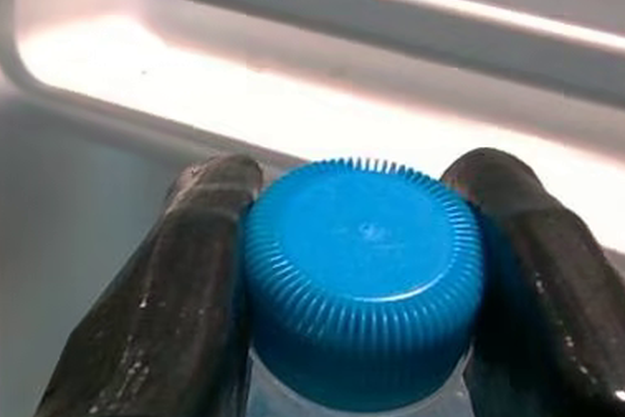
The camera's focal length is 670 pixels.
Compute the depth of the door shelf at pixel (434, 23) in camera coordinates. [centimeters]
15.2 cm
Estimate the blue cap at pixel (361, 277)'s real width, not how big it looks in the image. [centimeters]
2.6 cm
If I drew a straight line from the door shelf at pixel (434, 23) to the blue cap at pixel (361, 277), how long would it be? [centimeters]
9.3 cm
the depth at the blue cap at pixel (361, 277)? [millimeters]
72 mm
